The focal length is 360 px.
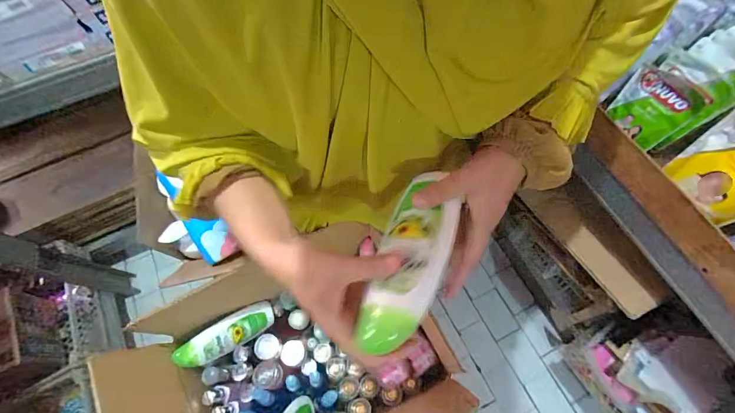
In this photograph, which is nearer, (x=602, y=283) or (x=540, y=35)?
(x=540, y=35)

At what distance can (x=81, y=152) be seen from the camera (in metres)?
1.188

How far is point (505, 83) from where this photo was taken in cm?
28.3

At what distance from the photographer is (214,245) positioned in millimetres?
607

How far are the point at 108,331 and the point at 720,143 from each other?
4.842ft

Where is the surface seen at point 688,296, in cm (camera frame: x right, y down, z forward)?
(47.7, 13.3, 53.0)

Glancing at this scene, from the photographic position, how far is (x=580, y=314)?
90.3 cm

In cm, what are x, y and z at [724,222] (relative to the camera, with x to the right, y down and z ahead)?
(48.0, 2.1, 48.0)

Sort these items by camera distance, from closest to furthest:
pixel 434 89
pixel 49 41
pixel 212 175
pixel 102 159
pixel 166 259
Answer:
pixel 434 89 → pixel 212 175 → pixel 49 41 → pixel 102 159 → pixel 166 259

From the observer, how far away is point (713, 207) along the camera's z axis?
1.551 ft

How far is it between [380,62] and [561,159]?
0.604 feet

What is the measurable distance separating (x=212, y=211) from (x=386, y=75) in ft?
0.756

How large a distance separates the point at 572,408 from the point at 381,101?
4.097ft

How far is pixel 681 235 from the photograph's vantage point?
1.639ft

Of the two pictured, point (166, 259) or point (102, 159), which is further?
point (166, 259)

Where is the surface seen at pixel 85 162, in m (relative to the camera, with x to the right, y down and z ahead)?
(-0.939, -0.146, 1.190)

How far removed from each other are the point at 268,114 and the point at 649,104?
529mm

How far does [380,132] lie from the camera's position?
297 millimetres

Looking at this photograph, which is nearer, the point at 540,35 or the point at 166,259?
the point at 540,35

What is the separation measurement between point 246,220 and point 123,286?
3.932 feet

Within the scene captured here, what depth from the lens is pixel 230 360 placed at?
0.668 metres

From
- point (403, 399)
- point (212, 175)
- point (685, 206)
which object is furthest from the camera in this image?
point (403, 399)

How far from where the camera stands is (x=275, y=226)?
0.331 m
